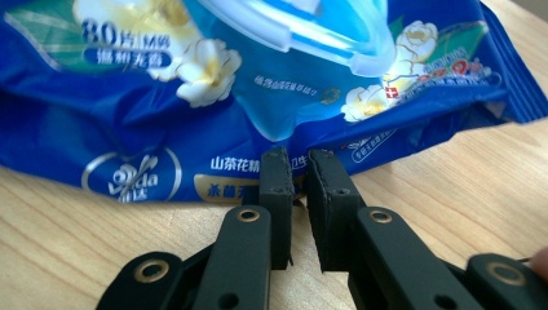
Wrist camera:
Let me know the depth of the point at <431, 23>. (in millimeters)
Roughly 115 mm from the viewpoint.
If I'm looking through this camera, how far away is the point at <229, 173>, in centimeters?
It's roughly 8.8 cm from the lens.
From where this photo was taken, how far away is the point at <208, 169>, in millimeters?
Depth: 86 mm.
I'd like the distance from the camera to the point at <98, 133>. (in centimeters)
I'd say 8.0 cm.
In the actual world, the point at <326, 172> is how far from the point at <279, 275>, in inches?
I get 1.6 in.
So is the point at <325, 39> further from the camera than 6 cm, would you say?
yep
